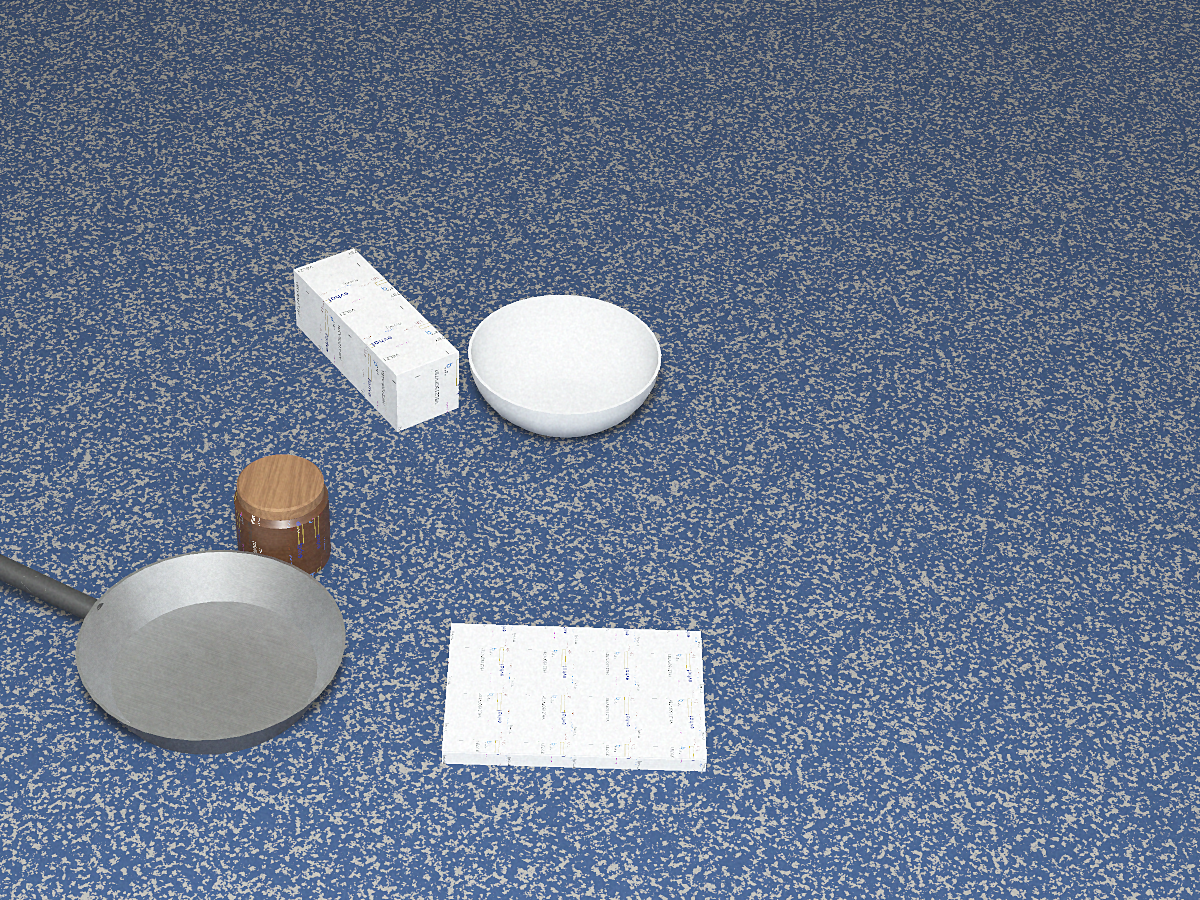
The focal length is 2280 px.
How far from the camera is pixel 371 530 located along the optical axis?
88.06 inches

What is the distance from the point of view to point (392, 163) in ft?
8.952

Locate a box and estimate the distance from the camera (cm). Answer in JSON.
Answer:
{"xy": [377, 339], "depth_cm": 234.5}

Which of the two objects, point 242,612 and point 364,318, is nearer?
point 242,612

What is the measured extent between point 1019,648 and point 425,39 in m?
1.241

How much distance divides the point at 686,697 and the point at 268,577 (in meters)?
0.410

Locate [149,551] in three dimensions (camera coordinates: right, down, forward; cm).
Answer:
(-43.5, 9.8, 220.1)

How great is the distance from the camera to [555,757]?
2006 millimetres

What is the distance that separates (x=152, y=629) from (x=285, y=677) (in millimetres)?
141

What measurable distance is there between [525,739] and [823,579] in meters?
0.367

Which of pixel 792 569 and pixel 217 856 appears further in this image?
pixel 792 569

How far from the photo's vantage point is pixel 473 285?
2.550 m

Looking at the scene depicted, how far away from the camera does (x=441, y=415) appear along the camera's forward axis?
2.375m

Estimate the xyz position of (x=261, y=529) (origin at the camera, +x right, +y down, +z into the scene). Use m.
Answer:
(-0.315, 0.074, 2.125)

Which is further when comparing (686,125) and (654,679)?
(686,125)

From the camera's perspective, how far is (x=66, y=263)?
254.8cm

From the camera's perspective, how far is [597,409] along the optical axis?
238.7cm

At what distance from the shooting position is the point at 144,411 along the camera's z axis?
2.359m

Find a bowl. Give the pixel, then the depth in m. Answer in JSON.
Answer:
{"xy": [564, 364], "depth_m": 2.434}
